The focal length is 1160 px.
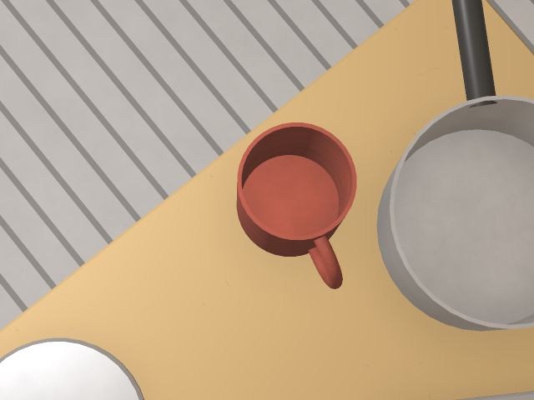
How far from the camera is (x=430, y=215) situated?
922 millimetres

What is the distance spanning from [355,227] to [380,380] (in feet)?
0.401

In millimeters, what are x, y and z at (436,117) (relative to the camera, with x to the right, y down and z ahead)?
(123, -60, 840)

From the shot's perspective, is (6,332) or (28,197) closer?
(6,332)

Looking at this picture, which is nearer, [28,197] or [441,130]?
[441,130]

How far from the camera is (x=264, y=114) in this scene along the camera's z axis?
1570mm

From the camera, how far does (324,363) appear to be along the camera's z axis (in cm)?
90.5

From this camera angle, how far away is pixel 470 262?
0.917 metres

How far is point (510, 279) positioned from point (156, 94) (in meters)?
0.766

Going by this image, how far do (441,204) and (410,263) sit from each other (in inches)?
2.12

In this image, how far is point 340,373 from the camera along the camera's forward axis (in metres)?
0.904

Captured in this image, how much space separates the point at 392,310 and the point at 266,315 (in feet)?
0.326

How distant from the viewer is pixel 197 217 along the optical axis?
3.018 feet

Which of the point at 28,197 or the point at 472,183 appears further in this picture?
the point at 28,197

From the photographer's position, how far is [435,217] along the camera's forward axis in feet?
3.023

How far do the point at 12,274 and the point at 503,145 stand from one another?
0.806 m

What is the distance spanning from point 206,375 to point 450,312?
203 millimetres

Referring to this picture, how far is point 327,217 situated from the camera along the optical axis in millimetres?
919

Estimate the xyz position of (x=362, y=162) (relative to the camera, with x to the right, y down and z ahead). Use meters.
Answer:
(0.077, -0.030, 0.931)

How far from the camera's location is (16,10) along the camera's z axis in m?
1.582

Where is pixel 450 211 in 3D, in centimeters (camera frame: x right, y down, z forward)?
(14.7, 0.9, 92.3)
